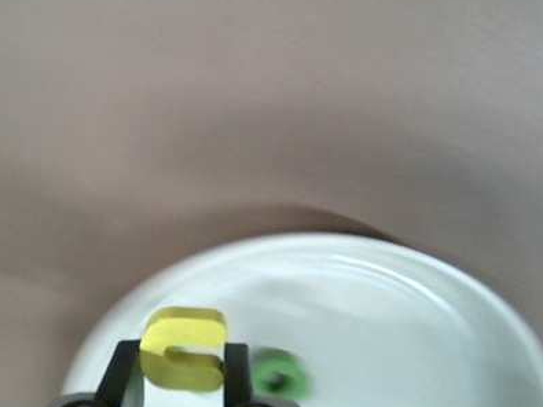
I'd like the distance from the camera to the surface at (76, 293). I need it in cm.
Approximately 21.7 centimetres.
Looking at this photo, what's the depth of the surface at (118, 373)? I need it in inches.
I'd say 5.4 inches.
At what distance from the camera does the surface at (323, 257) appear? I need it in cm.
Somewhere near 20.3 centimetres.
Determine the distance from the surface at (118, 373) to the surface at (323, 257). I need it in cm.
Approximately 9.1 centimetres.
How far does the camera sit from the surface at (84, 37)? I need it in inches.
Approximately 7.2 inches.
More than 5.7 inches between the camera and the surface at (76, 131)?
Yes
